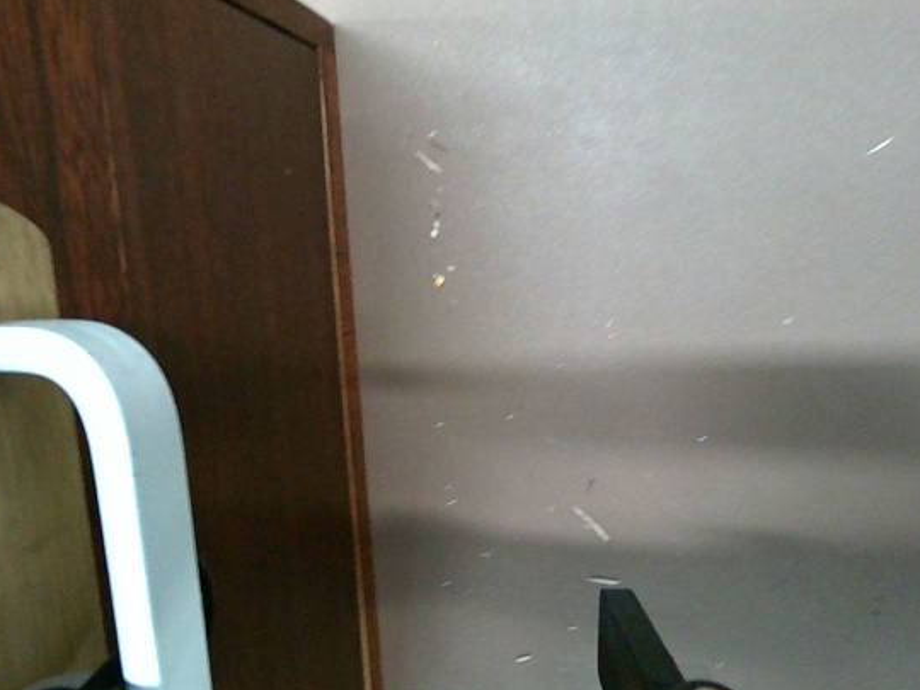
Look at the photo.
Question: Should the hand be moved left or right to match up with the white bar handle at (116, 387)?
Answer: The answer is left.

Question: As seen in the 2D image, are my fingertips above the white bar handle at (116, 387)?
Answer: No.

